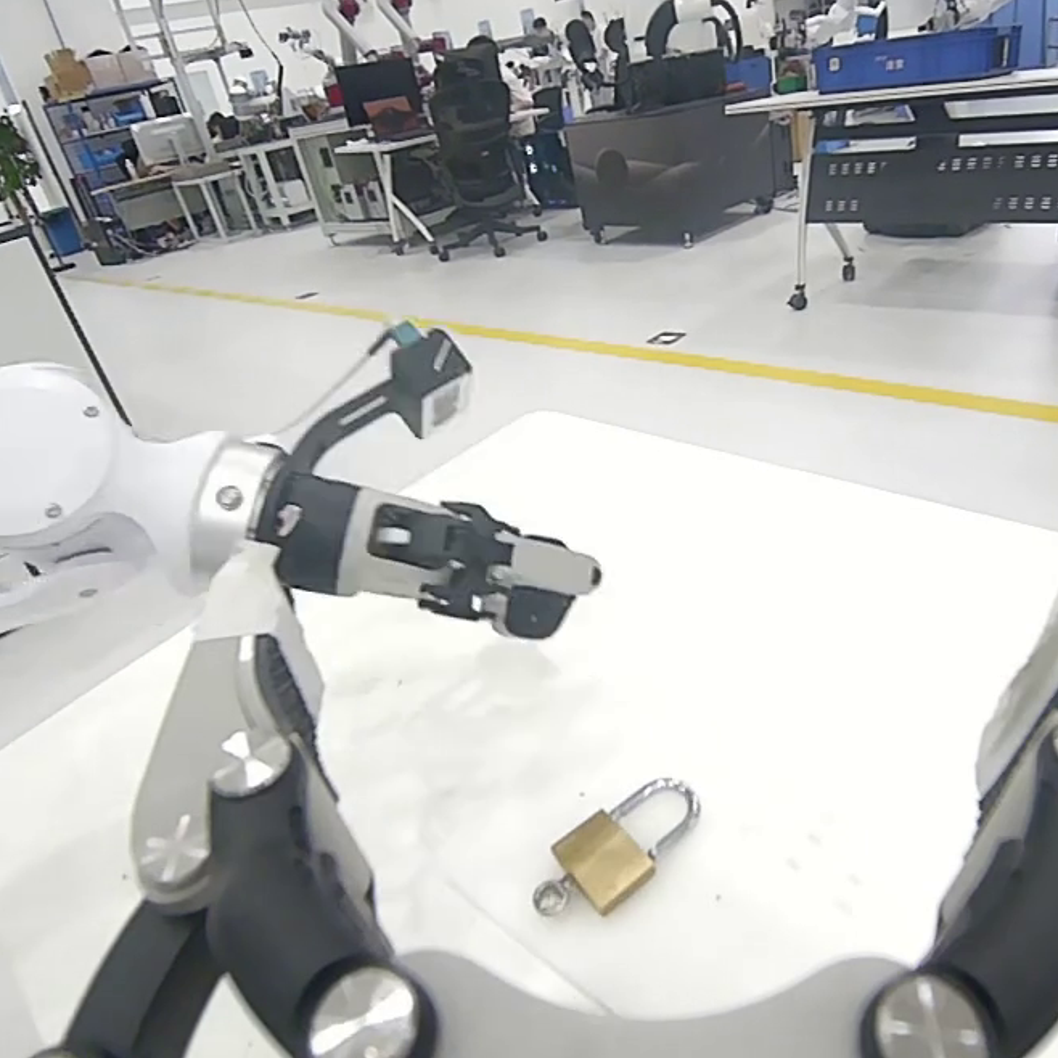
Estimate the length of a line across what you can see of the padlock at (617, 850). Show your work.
Actual size ≈ 10.0 cm
Edge pixels: (537, 911), (694, 793)
Size in the image = sqrt((694 - 537)^2 + (911 - 793)^2) = 196 px
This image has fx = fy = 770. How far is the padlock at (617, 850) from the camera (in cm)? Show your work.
Depth = focal length * actual size / size in the image = 770 * 10.0 / 196 = 39.3 cm
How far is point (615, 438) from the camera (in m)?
0.787
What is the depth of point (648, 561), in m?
0.597
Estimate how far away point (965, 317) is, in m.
2.723
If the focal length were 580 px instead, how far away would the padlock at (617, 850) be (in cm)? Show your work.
Depth = focal length * actual size / size in the image = 580 * 10.0 / 196 = 29.6 cm
